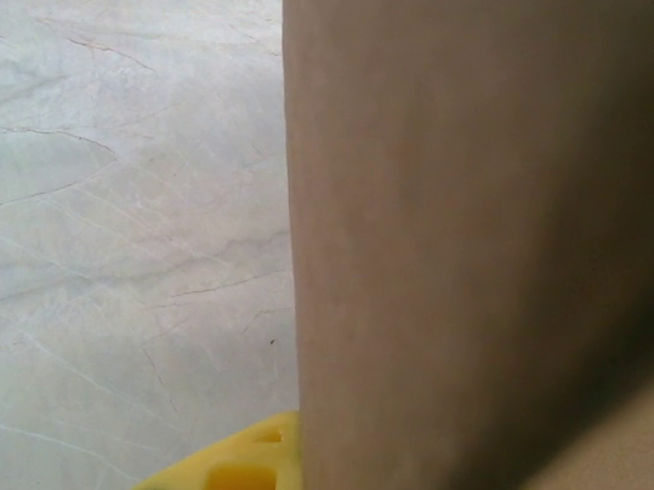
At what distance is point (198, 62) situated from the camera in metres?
0.241

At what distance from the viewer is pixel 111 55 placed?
9.43 inches

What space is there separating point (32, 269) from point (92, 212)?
0.102 ft

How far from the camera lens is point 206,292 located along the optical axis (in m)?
0.174

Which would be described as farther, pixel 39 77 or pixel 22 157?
pixel 39 77

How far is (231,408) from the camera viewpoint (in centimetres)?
15.3

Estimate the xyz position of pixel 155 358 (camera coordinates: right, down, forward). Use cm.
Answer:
(-5.8, 3.9, 15.9)

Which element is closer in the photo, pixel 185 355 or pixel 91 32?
pixel 185 355

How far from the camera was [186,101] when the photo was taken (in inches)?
8.88

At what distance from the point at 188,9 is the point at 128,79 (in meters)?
0.064

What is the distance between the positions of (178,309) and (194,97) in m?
0.111

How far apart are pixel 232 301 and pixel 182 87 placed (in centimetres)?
11.8

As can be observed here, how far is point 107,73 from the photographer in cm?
23.2

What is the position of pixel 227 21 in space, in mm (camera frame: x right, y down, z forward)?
(-54, -122, 261)

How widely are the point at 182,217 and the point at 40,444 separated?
0.092m

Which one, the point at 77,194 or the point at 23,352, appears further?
the point at 77,194

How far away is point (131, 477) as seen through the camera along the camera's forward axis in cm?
13.9

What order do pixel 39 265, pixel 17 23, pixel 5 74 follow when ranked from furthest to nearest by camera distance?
pixel 17 23 > pixel 5 74 > pixel 39 265

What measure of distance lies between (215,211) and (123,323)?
5.6 cm

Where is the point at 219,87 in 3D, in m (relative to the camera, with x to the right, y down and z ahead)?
(-0.052, -0.076, 0.233)

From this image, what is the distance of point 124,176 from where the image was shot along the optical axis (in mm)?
199

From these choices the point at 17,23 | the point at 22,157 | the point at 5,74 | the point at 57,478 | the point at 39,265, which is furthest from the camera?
the point at 17,23

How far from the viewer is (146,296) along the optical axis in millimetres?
171
